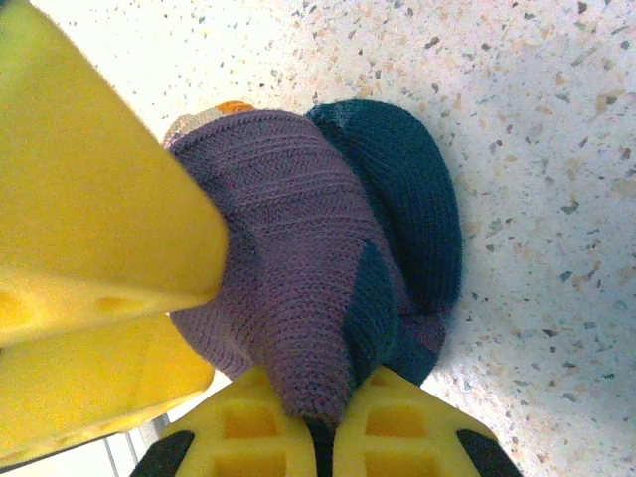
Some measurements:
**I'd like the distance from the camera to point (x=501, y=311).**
107 millimeters

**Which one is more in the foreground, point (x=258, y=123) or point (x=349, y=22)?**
Point (x=258, y=123)

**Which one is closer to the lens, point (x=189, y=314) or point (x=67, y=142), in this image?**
Point (x=67, y=142)

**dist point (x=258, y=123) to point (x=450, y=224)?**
57 millimeters

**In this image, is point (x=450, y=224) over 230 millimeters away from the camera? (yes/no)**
No

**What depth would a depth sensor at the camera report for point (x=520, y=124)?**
100 millimeters

